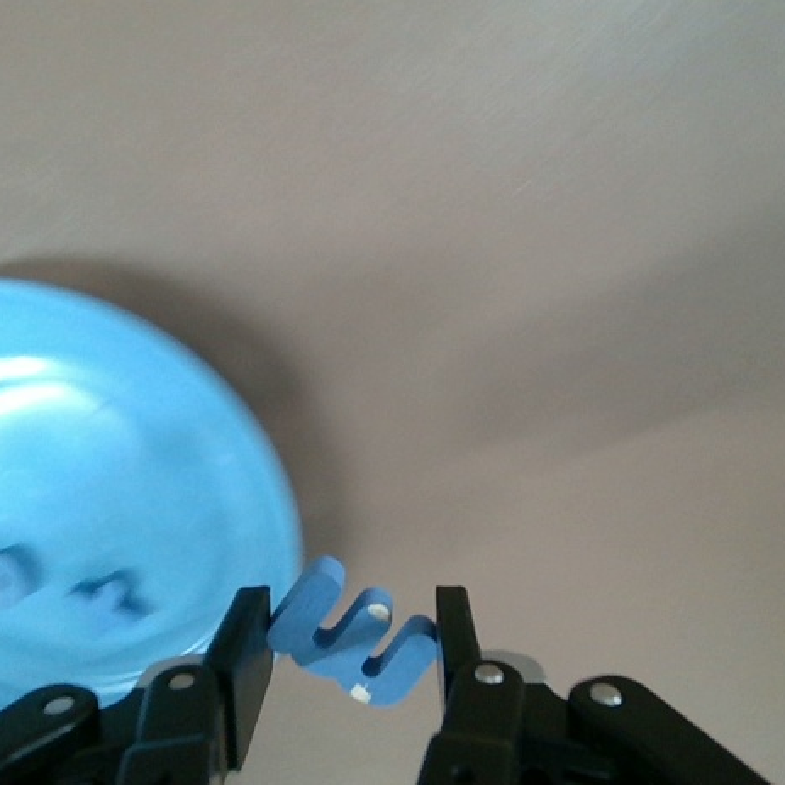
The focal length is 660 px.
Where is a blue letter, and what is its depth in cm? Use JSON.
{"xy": [351, 638], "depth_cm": 14.7}
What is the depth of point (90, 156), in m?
0.220
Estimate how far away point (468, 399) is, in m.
0.246
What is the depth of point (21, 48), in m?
0.210
